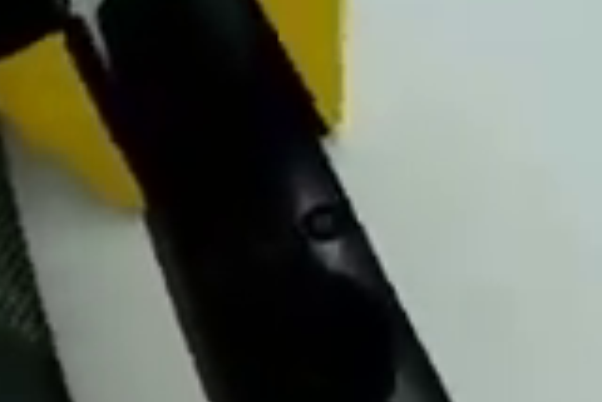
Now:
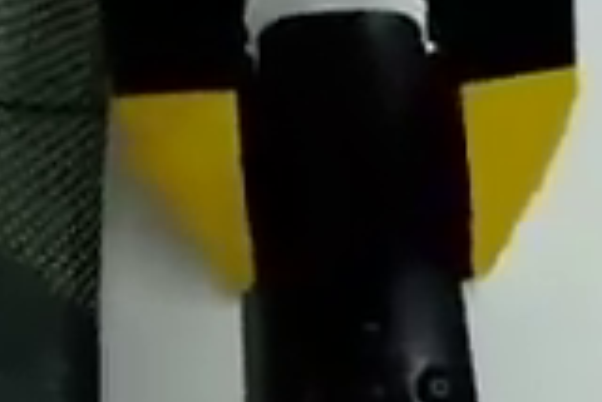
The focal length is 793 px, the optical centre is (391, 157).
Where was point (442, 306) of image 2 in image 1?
[316, 172]
